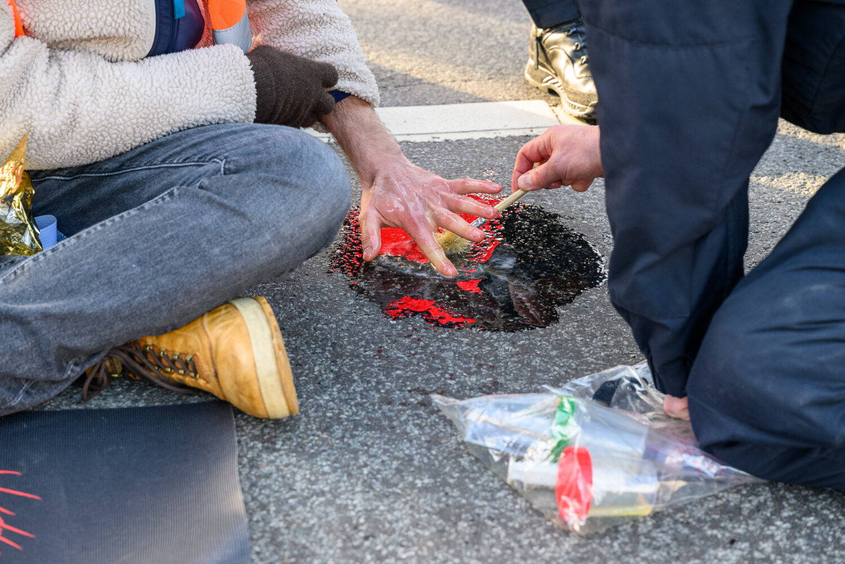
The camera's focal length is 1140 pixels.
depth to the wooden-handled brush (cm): 127.0
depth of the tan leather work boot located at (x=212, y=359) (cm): 100.6
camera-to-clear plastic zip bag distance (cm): 95.6
